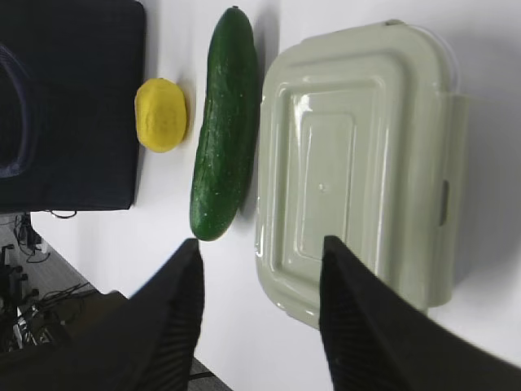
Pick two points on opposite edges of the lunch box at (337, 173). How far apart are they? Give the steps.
Real size ≈ 10.2 cm
Edges: (258, 172), (465, 177)
Apparent size = √((465 − 258)² + (177 − 172)²) = 207 px
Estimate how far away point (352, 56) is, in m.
0.172
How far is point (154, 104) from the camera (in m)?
0.354
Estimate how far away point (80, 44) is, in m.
0.383
